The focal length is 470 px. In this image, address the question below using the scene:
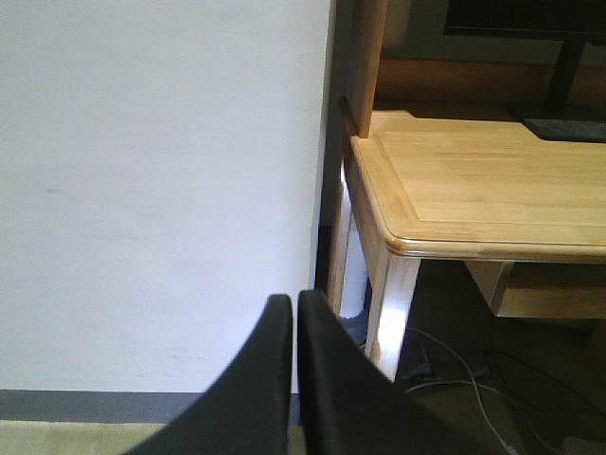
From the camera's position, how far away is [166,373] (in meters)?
1.029

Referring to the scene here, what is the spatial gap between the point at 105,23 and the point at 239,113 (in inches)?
8.83

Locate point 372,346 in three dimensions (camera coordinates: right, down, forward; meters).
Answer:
(0.107, 0.188, 0.640)

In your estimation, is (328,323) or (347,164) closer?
(328,323)

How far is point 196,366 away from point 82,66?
646 millimetres

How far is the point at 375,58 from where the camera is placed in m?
0.701

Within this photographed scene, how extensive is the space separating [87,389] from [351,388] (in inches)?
44.78

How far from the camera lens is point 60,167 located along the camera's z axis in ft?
2.573

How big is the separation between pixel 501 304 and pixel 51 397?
967mm

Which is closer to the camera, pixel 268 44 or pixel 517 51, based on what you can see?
pixel 268 44

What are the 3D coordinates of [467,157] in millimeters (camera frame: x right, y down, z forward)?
(263, -76, 718)

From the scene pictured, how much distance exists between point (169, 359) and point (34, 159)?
1.617 ft

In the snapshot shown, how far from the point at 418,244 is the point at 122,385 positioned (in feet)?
2.670

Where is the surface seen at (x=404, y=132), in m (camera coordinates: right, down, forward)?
(0.189, -0.129, 0.803)

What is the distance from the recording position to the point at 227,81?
71.7 centimetres

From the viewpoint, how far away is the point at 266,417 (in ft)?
0.220

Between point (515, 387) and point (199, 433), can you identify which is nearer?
point (199, 433)

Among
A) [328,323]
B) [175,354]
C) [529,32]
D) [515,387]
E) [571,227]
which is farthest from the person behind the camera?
[515,387]

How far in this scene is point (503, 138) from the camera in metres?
0.792

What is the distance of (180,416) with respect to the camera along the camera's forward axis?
69mm

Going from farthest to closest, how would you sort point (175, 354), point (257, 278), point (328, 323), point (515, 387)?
point (515, 387) > point (175, 354) > point (257, 278) > point (328, 323)

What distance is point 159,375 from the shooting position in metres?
1.034

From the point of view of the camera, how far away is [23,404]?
3.464ft
